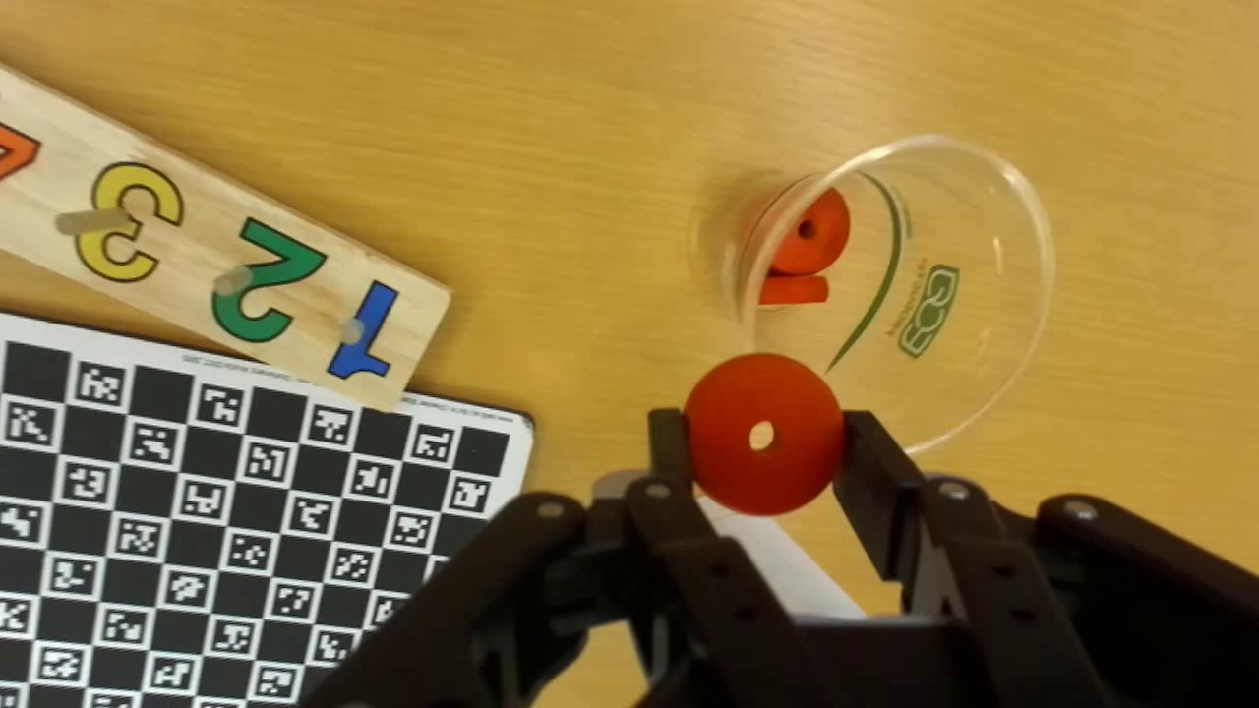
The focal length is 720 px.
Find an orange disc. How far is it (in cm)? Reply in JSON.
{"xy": [762, 389], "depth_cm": 14.8}
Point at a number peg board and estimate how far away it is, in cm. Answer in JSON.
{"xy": [81, 165], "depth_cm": 23.3}
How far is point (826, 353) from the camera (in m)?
0.317
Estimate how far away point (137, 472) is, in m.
0.274
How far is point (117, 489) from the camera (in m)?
0.274
